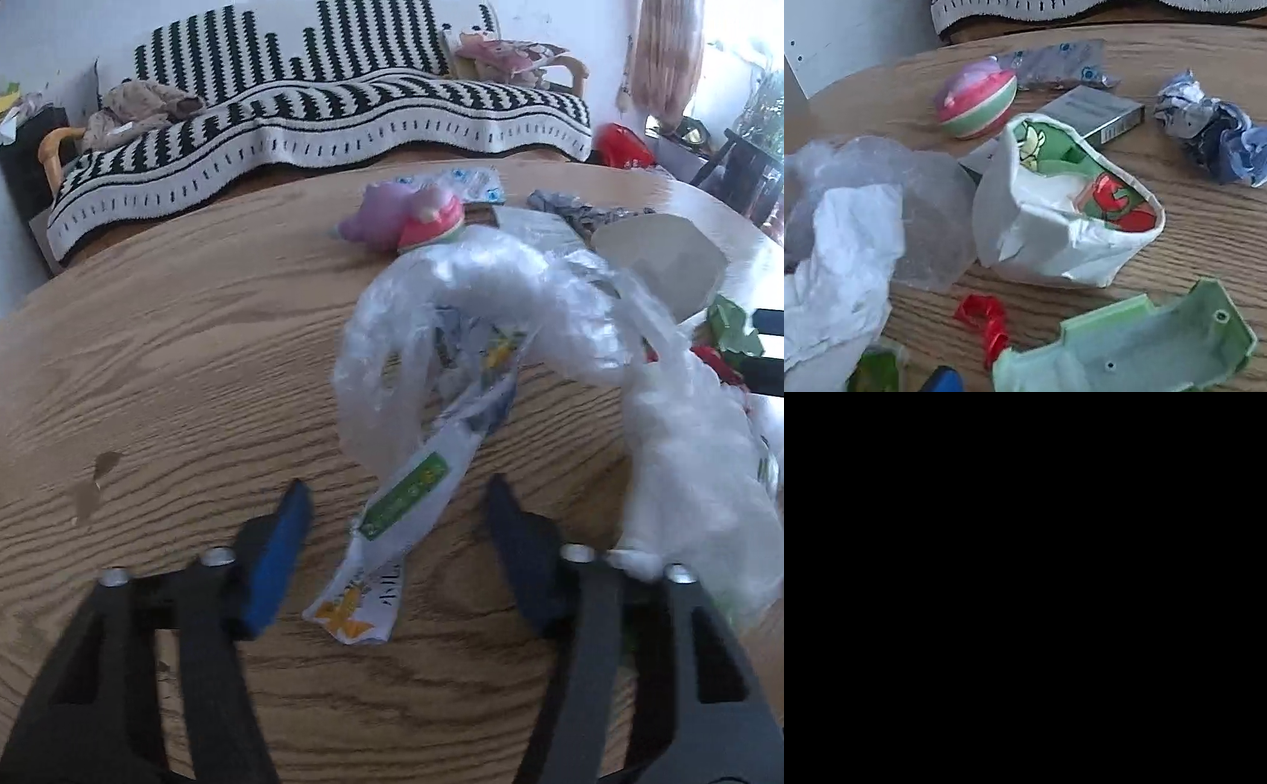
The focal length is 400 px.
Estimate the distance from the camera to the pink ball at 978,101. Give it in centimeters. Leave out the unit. 25.2
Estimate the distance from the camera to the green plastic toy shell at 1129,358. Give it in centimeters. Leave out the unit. 11.6
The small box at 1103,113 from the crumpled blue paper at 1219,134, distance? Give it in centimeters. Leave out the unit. 7.6
